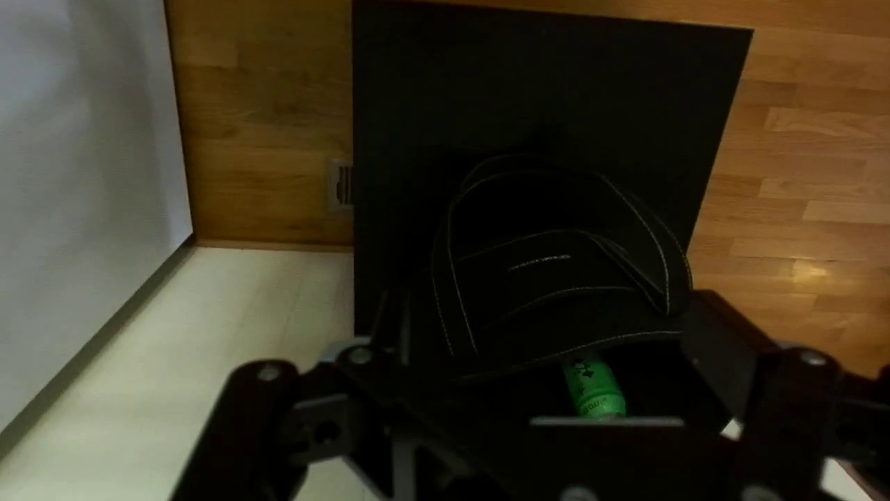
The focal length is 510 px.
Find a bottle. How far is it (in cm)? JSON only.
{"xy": [594, 387], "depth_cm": 68.5}
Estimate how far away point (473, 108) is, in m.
0.726
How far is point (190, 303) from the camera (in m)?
1.036
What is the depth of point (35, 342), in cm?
70.1
